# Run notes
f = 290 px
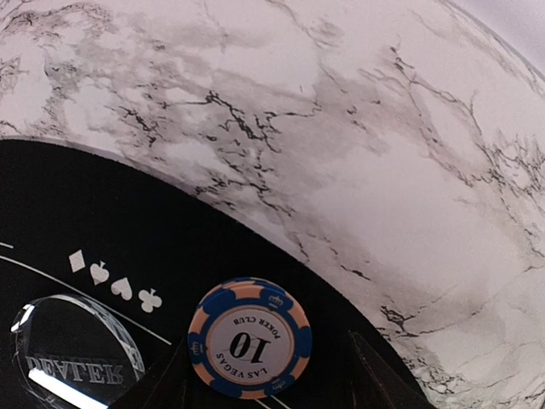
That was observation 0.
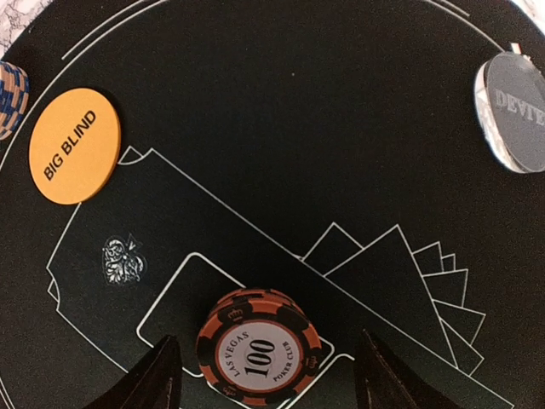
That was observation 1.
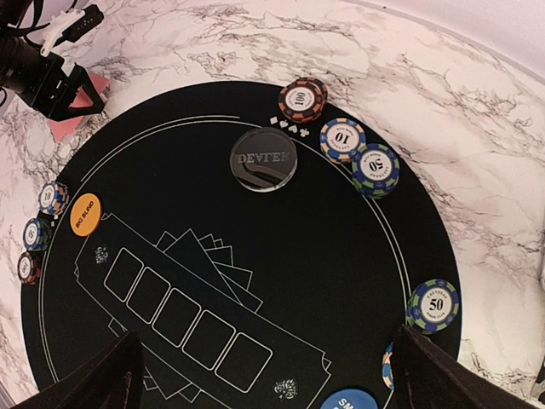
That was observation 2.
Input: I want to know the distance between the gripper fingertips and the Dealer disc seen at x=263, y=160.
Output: 186 mm.
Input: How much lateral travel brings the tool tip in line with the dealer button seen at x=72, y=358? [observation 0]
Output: 74 mm to the left.
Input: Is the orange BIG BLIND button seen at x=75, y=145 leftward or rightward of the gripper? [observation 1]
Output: Left.
